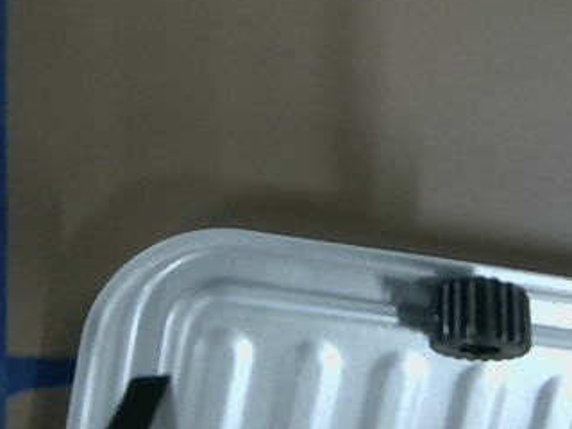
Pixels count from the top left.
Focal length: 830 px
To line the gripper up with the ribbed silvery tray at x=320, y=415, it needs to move 1.3 centimeters left.
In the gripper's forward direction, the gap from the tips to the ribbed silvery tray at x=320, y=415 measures 2.7 centimeters.
